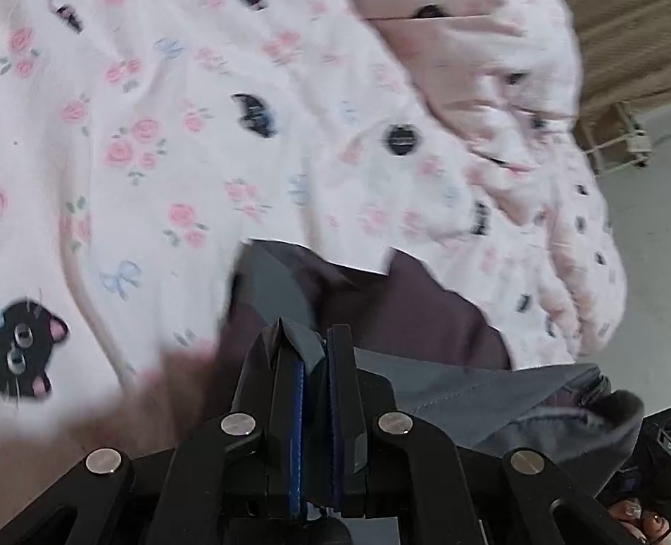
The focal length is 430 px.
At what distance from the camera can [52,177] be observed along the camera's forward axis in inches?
5.02

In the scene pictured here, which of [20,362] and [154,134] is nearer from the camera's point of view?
[20,362]

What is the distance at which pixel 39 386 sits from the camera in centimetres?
11.0

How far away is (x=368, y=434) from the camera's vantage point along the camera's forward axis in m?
0.079

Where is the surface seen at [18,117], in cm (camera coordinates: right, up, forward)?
(-11.6, 5.4, 11.9)

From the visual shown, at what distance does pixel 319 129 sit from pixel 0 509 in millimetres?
275

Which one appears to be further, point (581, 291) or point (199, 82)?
point (581, 291)

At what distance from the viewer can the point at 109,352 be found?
132 mm

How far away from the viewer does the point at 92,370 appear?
0.412ft

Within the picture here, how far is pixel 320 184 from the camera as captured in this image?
263mm

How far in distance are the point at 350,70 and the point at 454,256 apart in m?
0.185

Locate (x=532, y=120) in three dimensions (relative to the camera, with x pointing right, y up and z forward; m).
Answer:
(0.238, 0.175, 0.452)

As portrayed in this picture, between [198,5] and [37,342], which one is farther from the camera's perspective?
[198,5]

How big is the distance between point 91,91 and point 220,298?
106mm

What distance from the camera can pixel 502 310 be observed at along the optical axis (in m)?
0.433

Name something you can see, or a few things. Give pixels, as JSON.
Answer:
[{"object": "grey garment", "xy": [454, 387]}]

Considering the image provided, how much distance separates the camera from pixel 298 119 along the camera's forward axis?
26.5cm

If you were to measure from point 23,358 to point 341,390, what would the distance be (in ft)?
0.327
